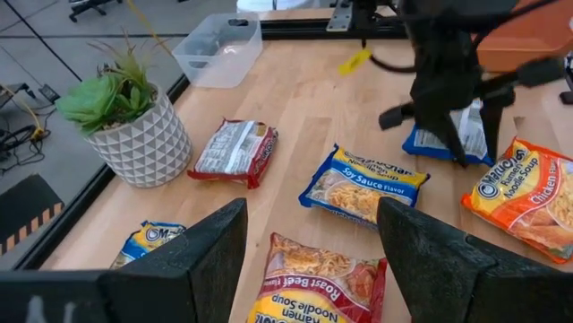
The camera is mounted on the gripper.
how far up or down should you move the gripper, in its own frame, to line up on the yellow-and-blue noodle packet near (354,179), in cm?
8.9 centimeters down
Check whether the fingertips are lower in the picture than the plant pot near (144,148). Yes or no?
Yes
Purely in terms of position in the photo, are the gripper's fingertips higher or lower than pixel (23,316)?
Higher
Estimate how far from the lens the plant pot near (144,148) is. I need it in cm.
Approx. 41.5 centimeters
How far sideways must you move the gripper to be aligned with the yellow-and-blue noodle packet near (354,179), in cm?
7.3 centimeters to the right
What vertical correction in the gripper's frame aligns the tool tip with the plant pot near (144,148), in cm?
6.5 centimeters down
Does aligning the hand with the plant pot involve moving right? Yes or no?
No
